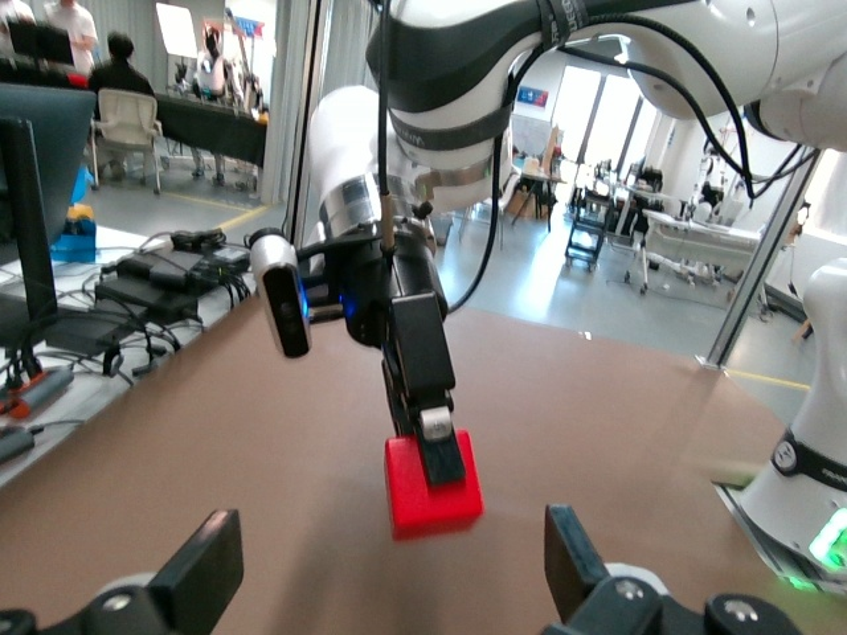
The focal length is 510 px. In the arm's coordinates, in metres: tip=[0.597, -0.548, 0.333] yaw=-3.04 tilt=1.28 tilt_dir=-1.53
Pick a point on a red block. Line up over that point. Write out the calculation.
Red block: at (421, 509)
Going straight down, the gripper lands: below the image
Gap right in the image ≈ 0.028 m
Gap up in the image ≈ 0.131 m
Image right, in the arm's axes = (cos(yaw), sin(yaw)) = (cos(-3.04), sin(-3.04)) = (-0.995, -0.101)
Image up, in the arm's axes = (-sin(yaw), cos(yaw)) = (0.101, -0.995)
Move = gap right × image right + gap up × image up = 0.028 × (-0.995, -0.101) + 0.131 × (0.101, -0.995) = (-0.015, -0.133) m
New position = tip + move = (0.597, -0.548) + (-0.015, -0.133) = (0.582, -0.681) m
Distance to move = √((-0.015)² + (-0.133)²) = 0.134 m
Already lined up (within 0.02 m)? 0.134 ≥ 0.02, so no
